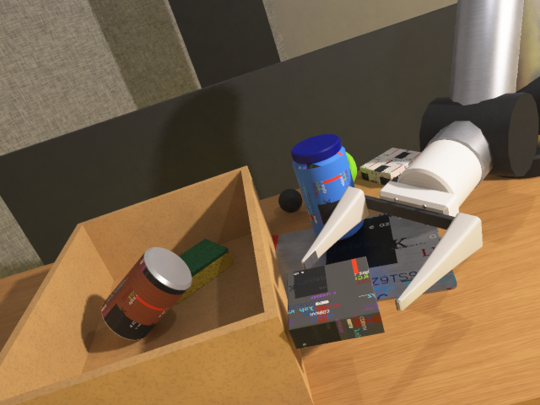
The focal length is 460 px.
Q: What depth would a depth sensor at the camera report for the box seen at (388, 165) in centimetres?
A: The box seen at (388, 165) sits about 81.5 cm away.
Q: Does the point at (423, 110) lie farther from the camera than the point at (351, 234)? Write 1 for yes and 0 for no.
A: 1
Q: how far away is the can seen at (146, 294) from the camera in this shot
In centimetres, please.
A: About 57.7 cm from the camera.
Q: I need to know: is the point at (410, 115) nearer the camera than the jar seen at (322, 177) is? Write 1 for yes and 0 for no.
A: 0
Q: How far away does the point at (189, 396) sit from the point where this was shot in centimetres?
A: I'd estimate 42.5 cm.
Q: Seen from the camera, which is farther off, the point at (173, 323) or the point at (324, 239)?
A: That would be the point at (173, 323).
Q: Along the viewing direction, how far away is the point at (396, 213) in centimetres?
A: It's 51.0 cm away.
